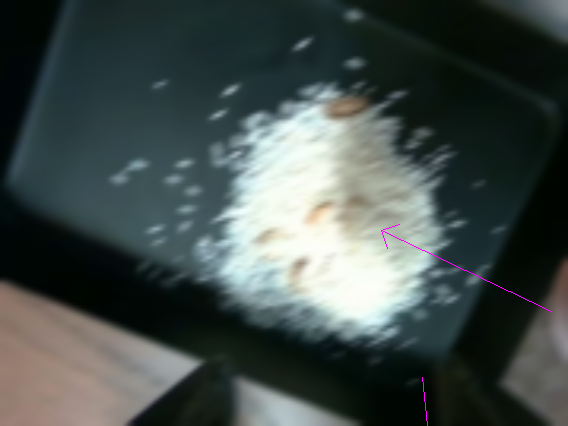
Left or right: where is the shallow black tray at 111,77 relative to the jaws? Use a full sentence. For alignment with the shallow black tray at 111,77, the direction of travel is left.
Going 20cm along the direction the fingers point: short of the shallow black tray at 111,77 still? No.
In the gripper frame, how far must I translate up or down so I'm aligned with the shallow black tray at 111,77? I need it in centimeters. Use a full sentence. The TCP, moving up or down in the tool frame to center on the shallow black tray at 111,77, needs to go 5cm up.
